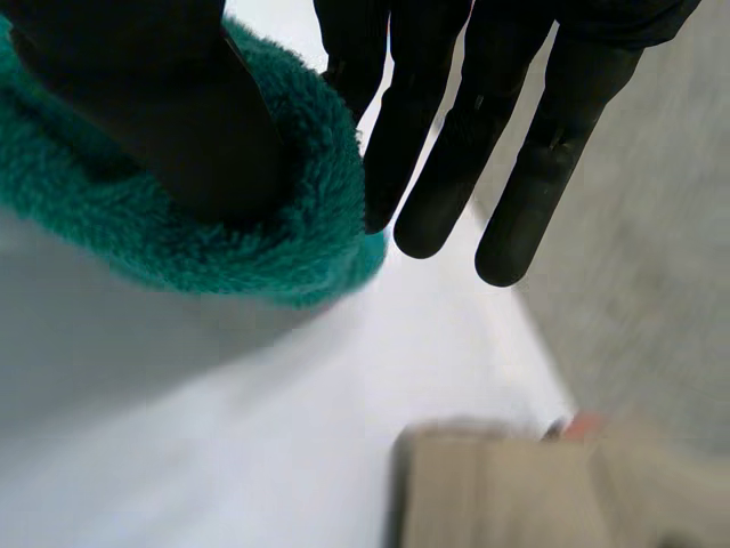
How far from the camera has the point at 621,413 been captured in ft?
2.012

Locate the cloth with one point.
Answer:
[284,227]
